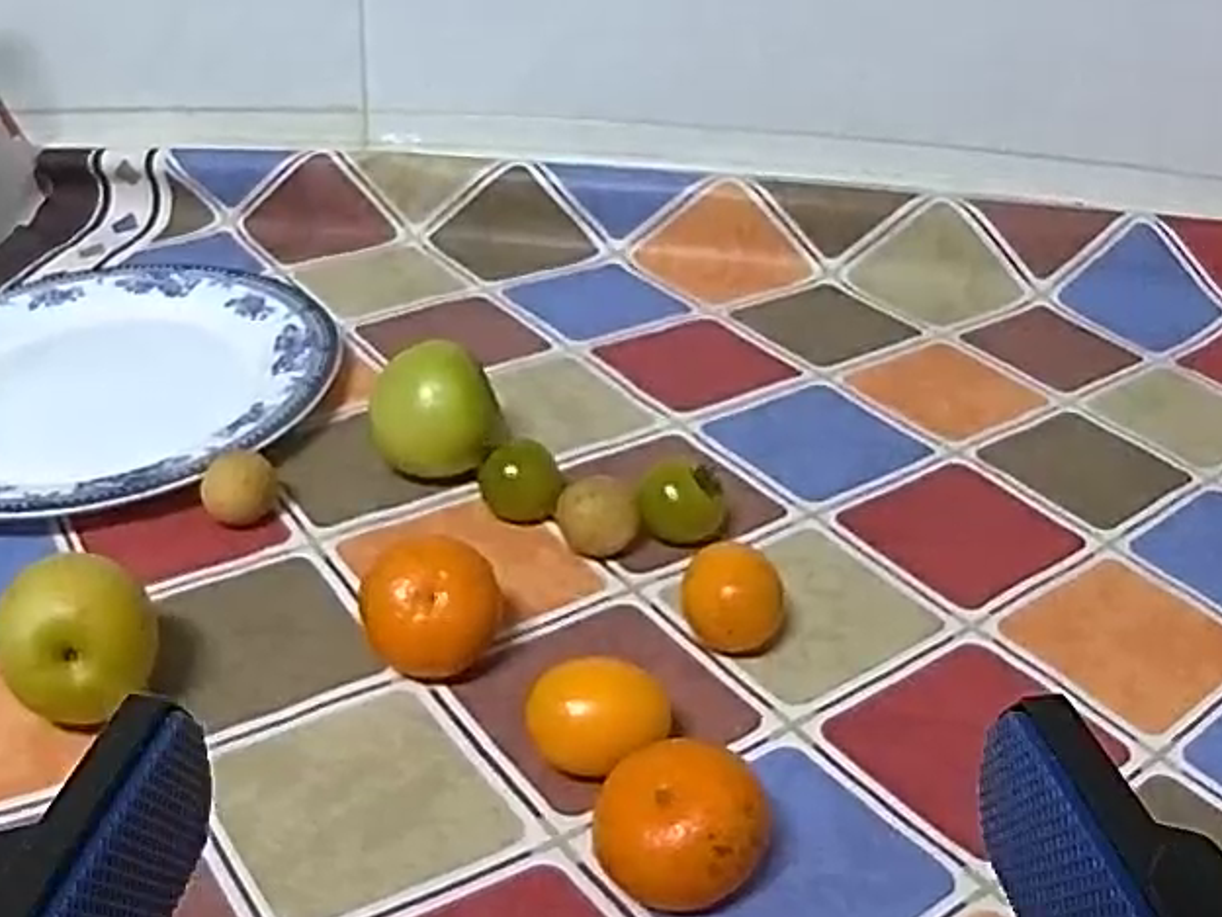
Operator: Excluding the object nearer the right edge of the view, which one remains, the yellow-green pear or the green apple?
1: the yellow-green pear
2: the green apple
Robot: 1
Operator: If this photo were cut into a left photo and a right photo, which one, right or left, would the yellow-green pear mostly be missing from?
1: right
2: left
Robot: 1
Operator: If paint floods the photo upward from the bottom, does the yellow-green pear stay clear of it longer than the green apple?
1: yes
2: no
Robot: 2
